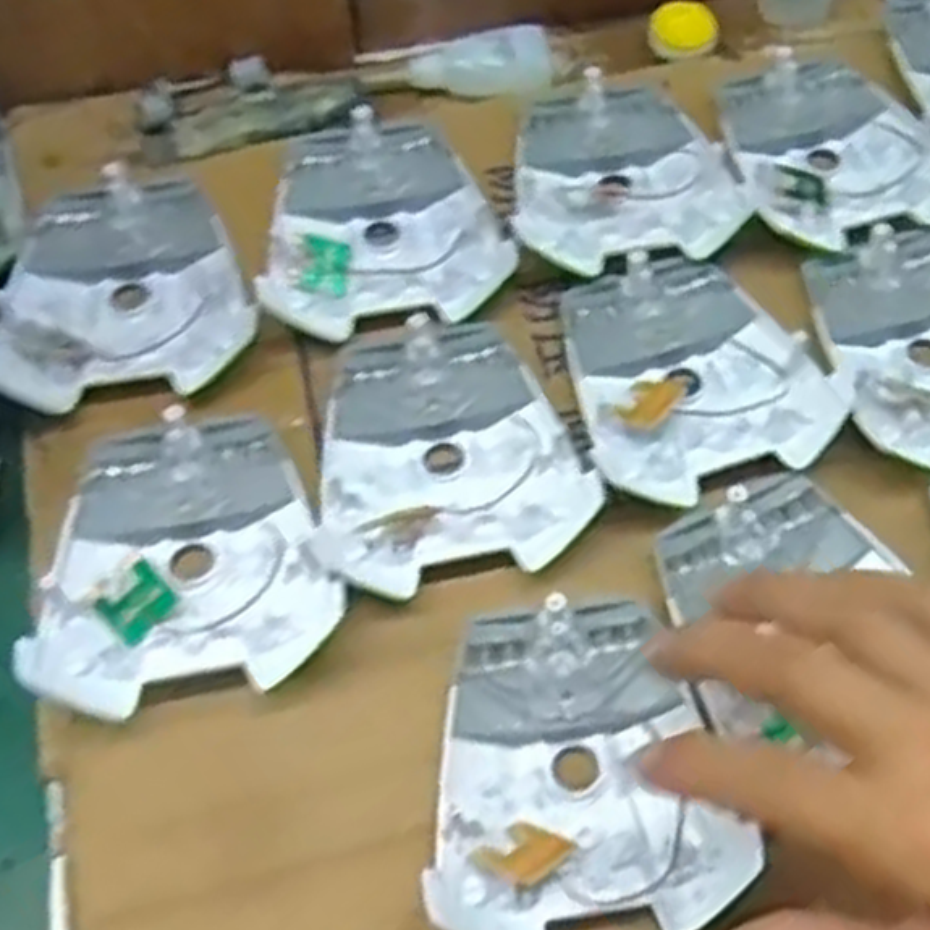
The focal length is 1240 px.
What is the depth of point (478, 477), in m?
0.458
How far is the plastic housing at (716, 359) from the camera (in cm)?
48.9
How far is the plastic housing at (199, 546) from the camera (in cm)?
43.8
